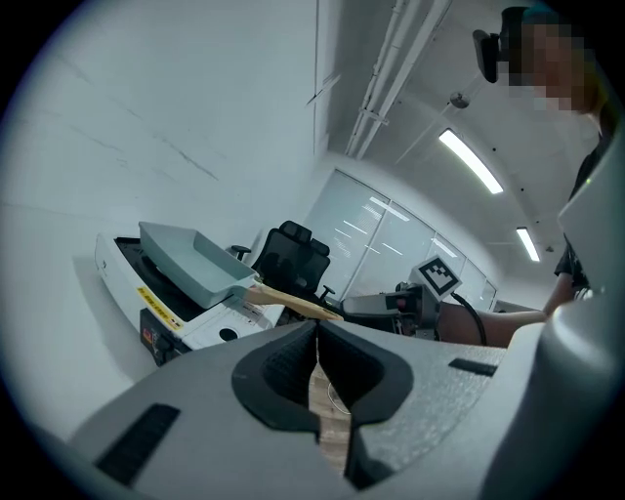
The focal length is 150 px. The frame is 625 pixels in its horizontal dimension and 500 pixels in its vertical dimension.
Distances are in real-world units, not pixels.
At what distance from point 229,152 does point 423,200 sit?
3.130 metres

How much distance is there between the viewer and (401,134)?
2.148 metres

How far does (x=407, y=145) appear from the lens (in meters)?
2.258

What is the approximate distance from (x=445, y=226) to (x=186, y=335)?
3.670 m

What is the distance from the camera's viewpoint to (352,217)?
239.2cm

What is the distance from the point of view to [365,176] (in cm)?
236.9

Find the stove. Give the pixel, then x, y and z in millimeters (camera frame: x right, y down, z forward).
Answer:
(195, 327), at (-134, 89, 130)

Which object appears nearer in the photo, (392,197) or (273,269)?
(273,269)

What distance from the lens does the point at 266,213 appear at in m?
1.484

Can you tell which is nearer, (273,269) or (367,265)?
(273,269)

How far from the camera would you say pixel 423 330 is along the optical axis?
0.153 metres

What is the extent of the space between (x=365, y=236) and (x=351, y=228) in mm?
292

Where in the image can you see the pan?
(190, 269)

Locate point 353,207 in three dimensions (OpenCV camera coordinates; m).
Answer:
(0.666, -0.715, 2.388)

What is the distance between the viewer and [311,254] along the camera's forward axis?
1567 millimetres

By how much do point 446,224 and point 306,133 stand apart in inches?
121.32

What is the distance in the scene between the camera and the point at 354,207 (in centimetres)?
238.8

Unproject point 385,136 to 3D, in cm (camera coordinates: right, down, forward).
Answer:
(141.0, -223.9, 230.8)

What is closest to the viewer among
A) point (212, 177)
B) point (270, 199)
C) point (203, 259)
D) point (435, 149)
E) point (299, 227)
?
point (203, 259)
